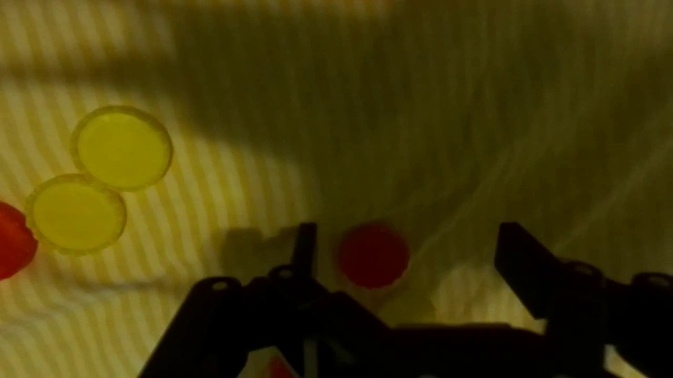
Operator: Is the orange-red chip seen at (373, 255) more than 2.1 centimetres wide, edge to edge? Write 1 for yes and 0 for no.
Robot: 1
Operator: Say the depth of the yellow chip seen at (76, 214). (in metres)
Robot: 0.145
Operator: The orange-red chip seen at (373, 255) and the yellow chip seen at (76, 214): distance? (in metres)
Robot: 0.119
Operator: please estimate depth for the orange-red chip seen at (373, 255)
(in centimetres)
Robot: 17.3
